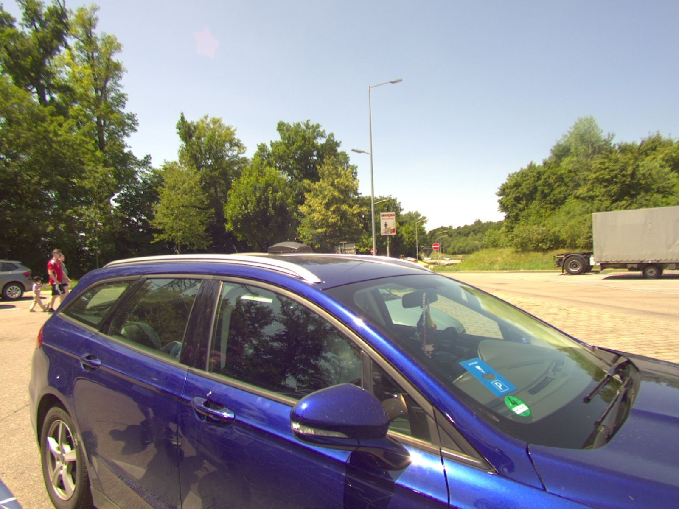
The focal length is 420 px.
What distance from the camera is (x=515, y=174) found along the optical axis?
51.6 m

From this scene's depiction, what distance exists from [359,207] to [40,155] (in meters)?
22.1

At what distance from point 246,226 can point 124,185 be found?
13.8 metres

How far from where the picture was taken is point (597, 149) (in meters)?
43.9

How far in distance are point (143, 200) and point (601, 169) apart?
41.5 meters

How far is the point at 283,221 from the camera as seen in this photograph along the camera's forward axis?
3649 centimetres

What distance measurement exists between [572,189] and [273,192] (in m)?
34.7

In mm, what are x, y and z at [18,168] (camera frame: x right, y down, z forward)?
(-18720, -4899, 23391)

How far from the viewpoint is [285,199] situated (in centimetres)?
3637

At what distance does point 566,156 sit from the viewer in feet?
179

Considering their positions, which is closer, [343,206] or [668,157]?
[343,206]

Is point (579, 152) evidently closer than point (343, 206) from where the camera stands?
No

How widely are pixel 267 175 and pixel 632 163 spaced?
30.4 m

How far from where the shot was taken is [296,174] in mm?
72106

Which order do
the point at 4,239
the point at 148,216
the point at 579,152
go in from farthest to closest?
the point at 579,152 → the point at 148,216 → the point at 4,239

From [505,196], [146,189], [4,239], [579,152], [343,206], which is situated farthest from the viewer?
[505,196]

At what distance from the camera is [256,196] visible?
33.9 m

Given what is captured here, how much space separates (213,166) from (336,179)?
26719mm

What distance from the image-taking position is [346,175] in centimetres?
2449

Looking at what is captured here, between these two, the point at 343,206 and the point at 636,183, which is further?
the point at 636,183

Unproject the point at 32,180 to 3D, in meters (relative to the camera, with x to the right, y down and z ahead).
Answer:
(-18.43, -4.32, 24.14)

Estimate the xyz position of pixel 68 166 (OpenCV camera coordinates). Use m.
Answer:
(-17.56, -5.54, 26.22)

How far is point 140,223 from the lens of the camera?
39.0m
